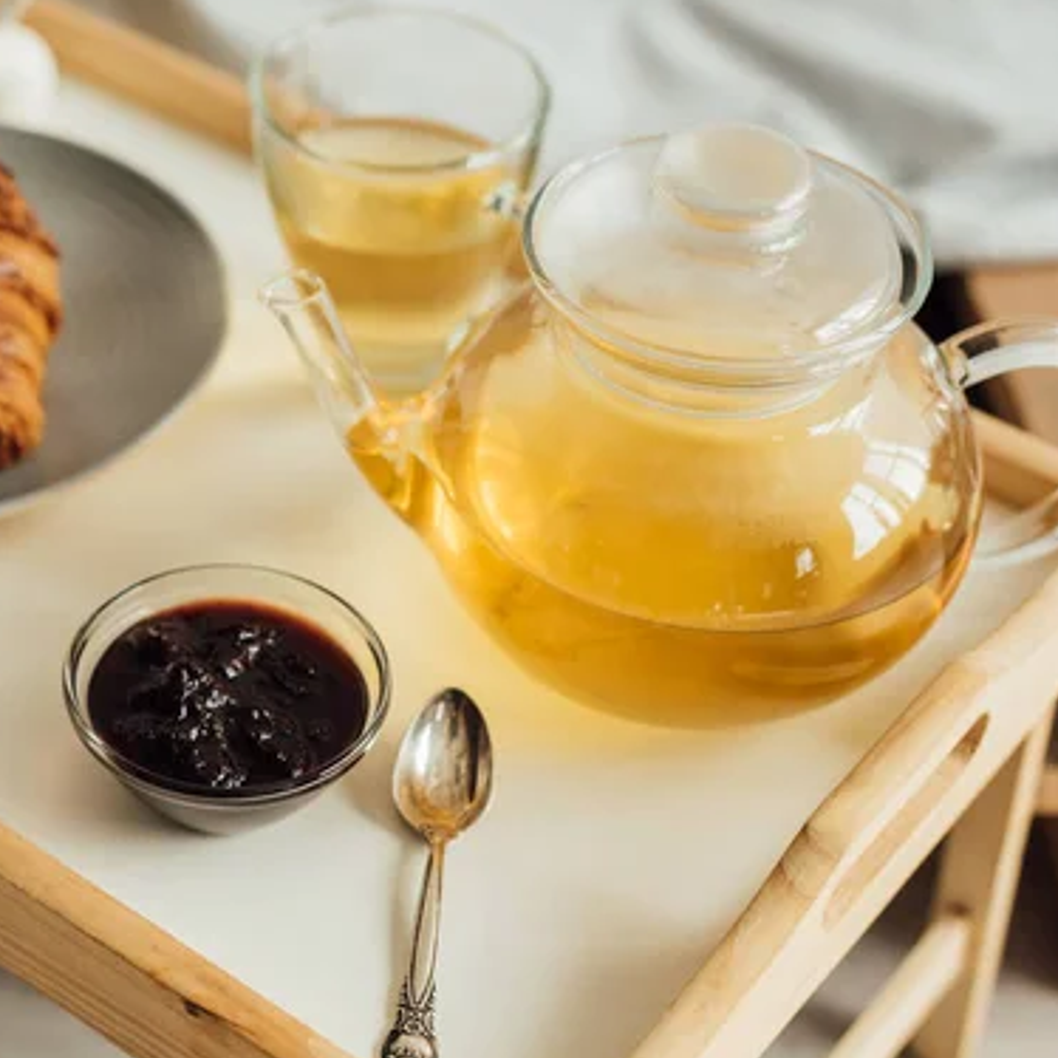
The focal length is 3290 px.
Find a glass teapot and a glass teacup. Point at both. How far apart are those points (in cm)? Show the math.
Glass teapot: at (694, 431), depth ~ 82.8 cm
Glass teacup: at (403, 173), depth ~ 94.9 cm
Offset across the image ~ 10.3 cm
Depth offset = 94.9 - 82.8 = 12.1 cm
Distance = sqrt(offset across the image**2 + depth offset**2) = sqrt(10.3**2 + 12.1**2) = 15.9 cm
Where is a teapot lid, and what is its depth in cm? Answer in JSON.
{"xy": [728, 247], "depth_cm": 82.0}
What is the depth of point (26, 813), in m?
0.868
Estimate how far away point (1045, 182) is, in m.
1.260
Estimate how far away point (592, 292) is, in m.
0.823
